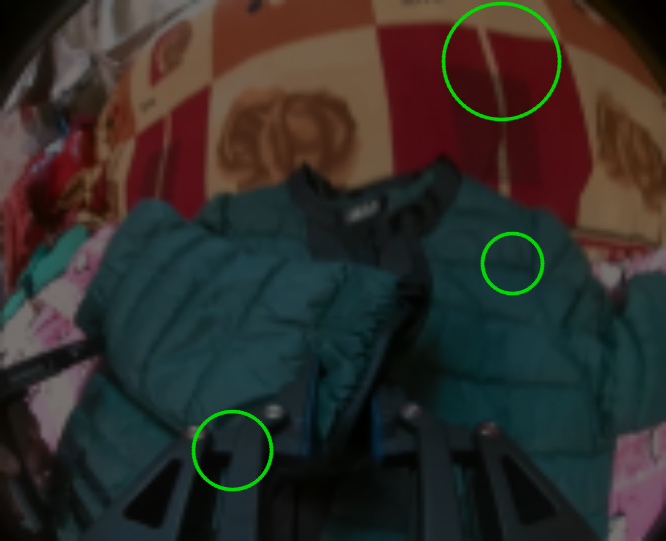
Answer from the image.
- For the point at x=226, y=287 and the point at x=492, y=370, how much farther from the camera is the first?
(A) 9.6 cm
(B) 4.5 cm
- B
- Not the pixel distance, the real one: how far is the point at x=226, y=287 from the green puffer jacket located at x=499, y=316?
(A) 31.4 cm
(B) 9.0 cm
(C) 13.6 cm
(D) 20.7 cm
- D
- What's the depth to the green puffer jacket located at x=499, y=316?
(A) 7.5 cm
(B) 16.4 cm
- B
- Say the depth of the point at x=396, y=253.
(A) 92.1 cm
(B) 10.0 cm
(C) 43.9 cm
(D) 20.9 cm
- D
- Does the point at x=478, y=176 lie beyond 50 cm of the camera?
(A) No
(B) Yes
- A
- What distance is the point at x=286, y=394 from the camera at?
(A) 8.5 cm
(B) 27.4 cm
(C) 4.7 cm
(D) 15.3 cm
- A
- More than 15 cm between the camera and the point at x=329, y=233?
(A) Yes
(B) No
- A
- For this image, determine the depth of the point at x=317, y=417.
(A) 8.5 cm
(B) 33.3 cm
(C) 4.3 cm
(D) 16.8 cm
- A
